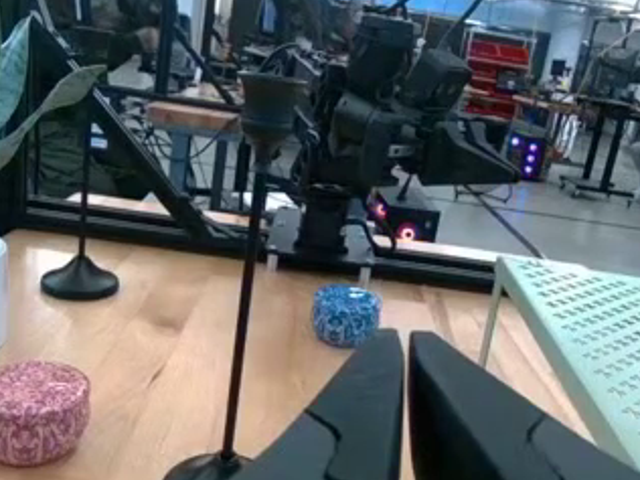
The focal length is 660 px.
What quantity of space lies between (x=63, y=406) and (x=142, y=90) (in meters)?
1.82

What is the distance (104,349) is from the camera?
51.8 cm

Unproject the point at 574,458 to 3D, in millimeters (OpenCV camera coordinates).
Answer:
(25, 22, 63)

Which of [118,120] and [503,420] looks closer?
[503,420]

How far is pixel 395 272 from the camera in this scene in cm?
76.9

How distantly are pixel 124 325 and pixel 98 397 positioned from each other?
0.12 m

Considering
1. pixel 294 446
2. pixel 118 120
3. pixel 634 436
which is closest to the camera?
pixel 294 446

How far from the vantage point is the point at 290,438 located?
0.227 ft

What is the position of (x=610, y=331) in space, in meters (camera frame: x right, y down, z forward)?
(0.147, 0.046, 0.325)

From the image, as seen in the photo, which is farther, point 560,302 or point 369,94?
point 369,94

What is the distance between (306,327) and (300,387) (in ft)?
0.37

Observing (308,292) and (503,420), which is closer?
(503,420)

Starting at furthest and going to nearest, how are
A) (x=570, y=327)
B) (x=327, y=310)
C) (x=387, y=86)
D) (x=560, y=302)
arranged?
(x=387, y=86)
(x=327, y=310)
(x=560, y=302)
(x=570, y=327)

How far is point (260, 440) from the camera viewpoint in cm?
43.0

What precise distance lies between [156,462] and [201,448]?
30 mm

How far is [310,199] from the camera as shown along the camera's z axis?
752 millimetres

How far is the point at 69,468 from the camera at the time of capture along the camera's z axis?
0.38 m

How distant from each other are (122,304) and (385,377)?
55.1cm

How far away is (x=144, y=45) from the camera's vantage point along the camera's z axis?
7.255 ft

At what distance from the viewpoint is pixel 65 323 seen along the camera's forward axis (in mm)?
551

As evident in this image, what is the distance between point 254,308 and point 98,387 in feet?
0.65

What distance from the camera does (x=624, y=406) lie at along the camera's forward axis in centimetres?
24.9

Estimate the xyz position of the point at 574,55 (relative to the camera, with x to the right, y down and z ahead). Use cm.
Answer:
(205.7, -148.9, 523.9)
